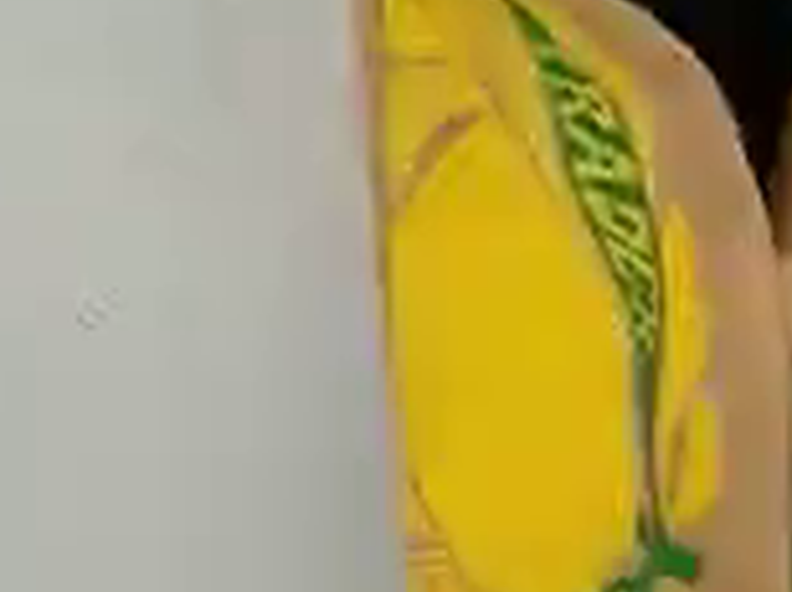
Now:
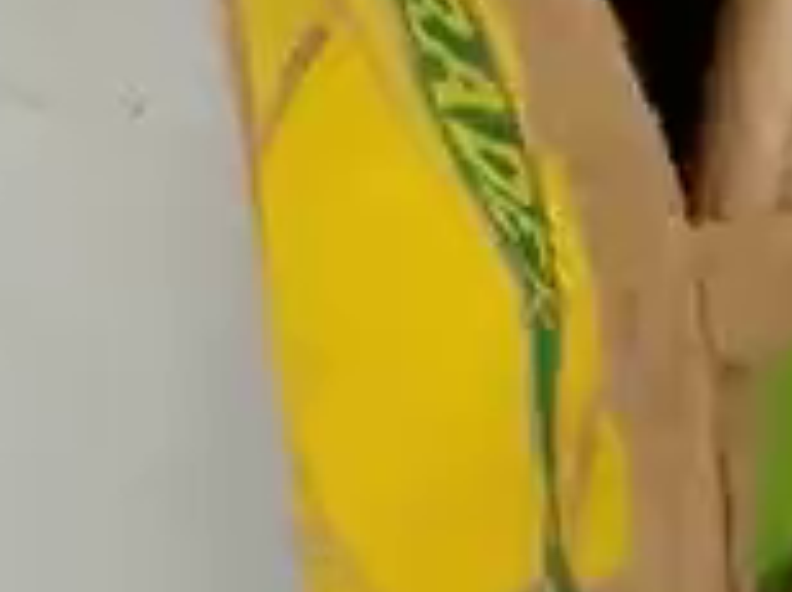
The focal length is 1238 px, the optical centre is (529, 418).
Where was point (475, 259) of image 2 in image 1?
[595, 293]
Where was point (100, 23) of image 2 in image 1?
[268, 108]
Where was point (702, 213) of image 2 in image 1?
[782, 255]
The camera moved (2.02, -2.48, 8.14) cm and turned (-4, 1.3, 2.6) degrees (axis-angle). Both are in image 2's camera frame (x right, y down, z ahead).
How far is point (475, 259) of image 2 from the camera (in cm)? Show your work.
In image 1: (595, 293)
Lens distortion: small
Without the rotation = (595, 293) rotated by (4, -1.3, -2.6) degrees = (560, 203)
Disparity in x = 560 - 475 = 85 px
Pixels from centre = 560 - 529 = 31 px
Depth = (focal length × move right - pixels from centre × move ahead) / disparity = (1238 × 2.02 - 31 × 8.14) / 85 = (2500.76 - 252.34) / 85 = 2248.42 / 85 = 26.5 cm
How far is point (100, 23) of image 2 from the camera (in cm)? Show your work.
In image 1: (268, 108)
Lens distortion: small
Without the rotation = (268, 108) rotated by (4, -1.3, -2.6) degrees = (217, 26)
Disparity in x = 217 - 100 = 117 px
Pixels from centre = 217 - 529 = -312 px
Depth = (focal length × move right - pixels from centre × move ahead) / disparity = (1238 × 2.02 - (-312) × 8.14) / 117 = (2500.76 - (-2539.68)) / 117 = 5040.44 / 117 = 43.1 cm
